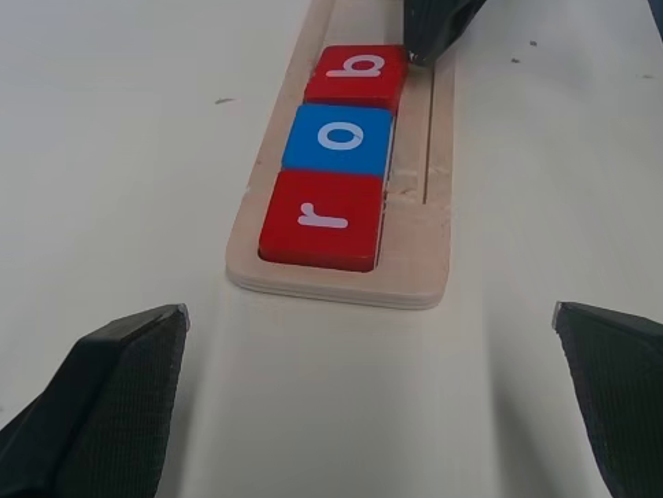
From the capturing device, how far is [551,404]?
0.119 meters

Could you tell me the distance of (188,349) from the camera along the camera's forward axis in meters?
0.130

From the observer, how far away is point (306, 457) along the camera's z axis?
11.4 cm

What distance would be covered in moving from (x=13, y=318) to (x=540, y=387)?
0.130 meters

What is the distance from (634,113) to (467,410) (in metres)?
0.124

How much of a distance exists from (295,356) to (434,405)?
0.034m

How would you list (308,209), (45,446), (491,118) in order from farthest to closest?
(491,118) > (308,209) > (45,446)

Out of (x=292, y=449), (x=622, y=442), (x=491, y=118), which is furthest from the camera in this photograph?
(x=491, y=118)

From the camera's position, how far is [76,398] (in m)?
0.066

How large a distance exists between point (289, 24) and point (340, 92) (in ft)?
0.214

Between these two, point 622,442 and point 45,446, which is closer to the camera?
point 45,446

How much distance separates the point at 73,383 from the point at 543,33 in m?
0.208

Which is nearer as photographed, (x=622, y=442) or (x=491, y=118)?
(x=622, y=442)

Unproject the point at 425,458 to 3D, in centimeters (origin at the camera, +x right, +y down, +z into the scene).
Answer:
(2.0, 4.5, 11.3)

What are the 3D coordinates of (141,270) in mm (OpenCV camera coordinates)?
(-51, 6, 145)

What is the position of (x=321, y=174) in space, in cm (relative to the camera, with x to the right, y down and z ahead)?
(-0.3, -2.0, 15.1)

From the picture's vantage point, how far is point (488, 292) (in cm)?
13.8

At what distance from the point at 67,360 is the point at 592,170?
15.2 centimetres

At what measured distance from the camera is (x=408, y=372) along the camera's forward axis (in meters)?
0.125

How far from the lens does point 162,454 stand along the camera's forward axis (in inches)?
3.57

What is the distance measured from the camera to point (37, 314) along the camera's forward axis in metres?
0.137

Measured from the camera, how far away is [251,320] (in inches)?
5.30

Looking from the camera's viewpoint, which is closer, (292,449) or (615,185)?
(292,449)
